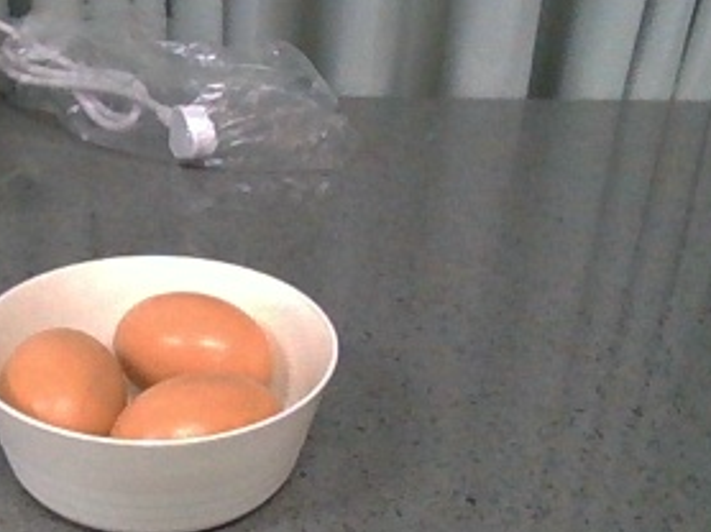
(1) What's the depth of the point at x=525, y=241 in this frame? Roughly is fine.
Solution: 536 mm
(2) Camera distance of the point at x=679, y=377? Roughly is fine.
Solution: 426 mm
(3) How much larger is the depth of the point at x=231, y=106 than that of the point at x=612, y=453? Roughly is fine.
Solution: 220 mm
(4) Distance of the point at x=599, y=328 from the lens? Roughly is fine.
Solution: 459 mm
(5) Would the point at x=661, y=162 be farther from the viewpoint than the point at x=492, y=349?
Solution: yes
